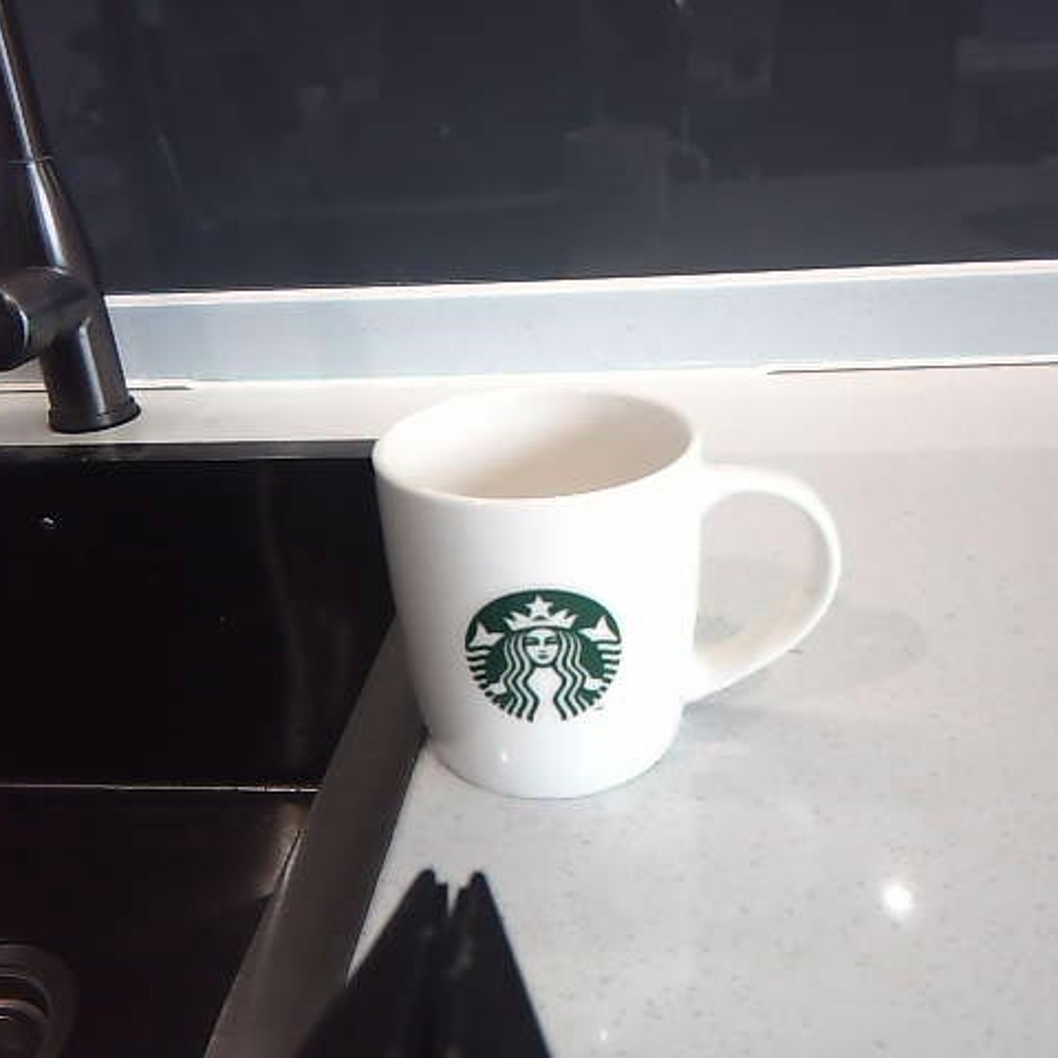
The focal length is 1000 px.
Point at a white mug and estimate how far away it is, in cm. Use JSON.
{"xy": [549, 585], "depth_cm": 22.2}
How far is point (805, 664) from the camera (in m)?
0.32
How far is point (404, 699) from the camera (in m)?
0.31
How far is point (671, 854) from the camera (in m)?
0.25
